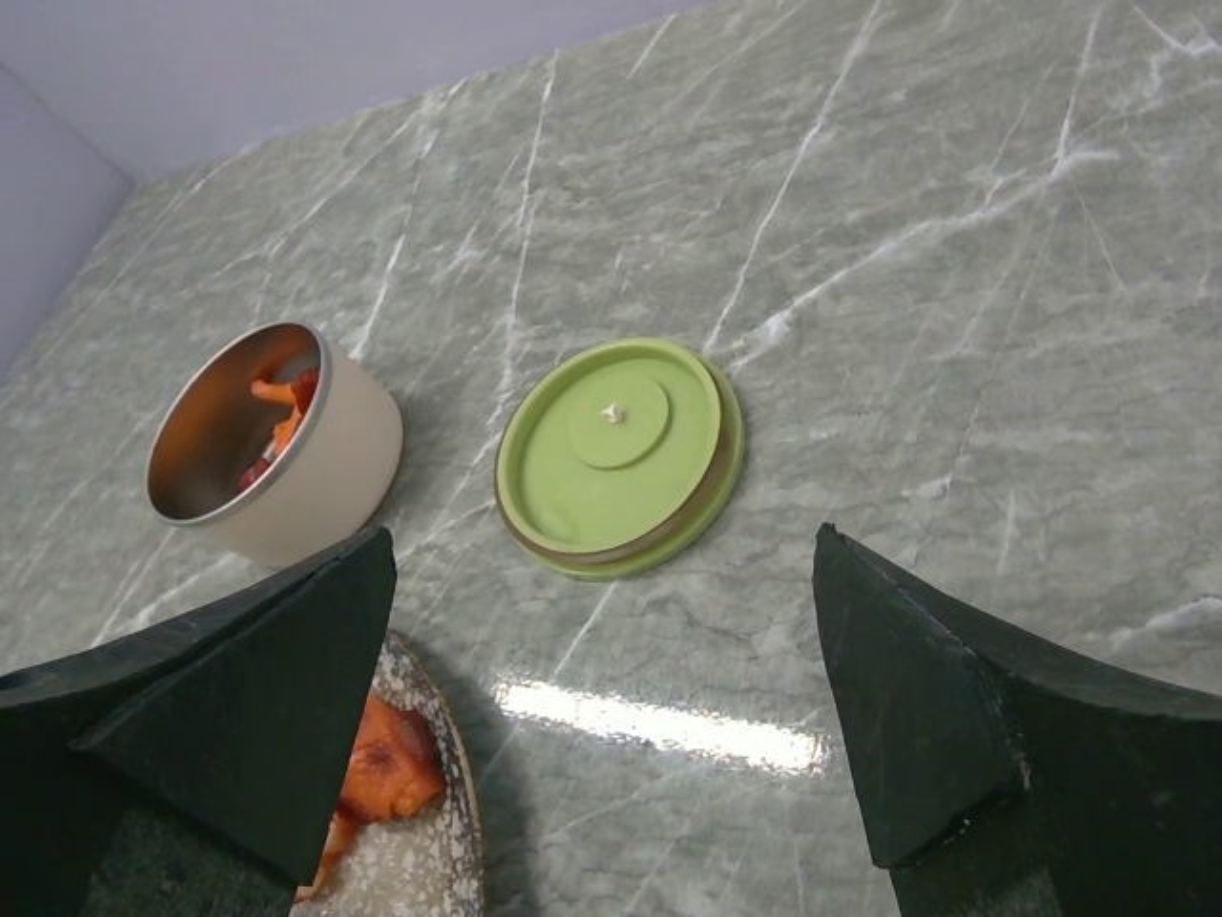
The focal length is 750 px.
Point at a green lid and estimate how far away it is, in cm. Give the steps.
Pixel: (621, 449)
Edge pixels: (534, 552), (704, 364)
Apparent span = √((704 - 534)² + (552 - 364)²) = 253 px
Actual span ≈ 10.6 cm
Depth = focal length · actual span / apparent span = 750 · 10.6 / 253 = 31.4 cm
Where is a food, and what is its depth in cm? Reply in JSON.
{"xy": [392, 778], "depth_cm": 27.0}
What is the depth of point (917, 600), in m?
0.103
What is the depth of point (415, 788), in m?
0.267
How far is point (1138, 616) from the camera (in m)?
0.220
